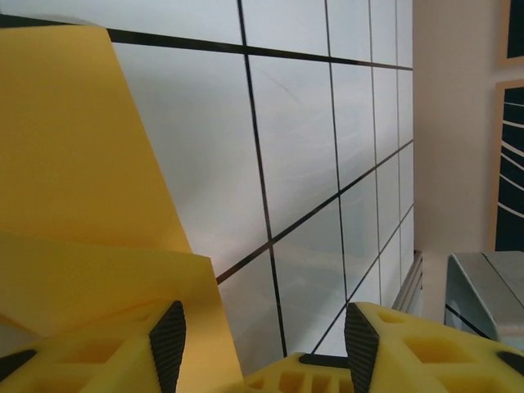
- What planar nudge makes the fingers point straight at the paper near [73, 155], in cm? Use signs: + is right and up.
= -5.4, 4.3
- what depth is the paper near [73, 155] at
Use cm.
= 9.0
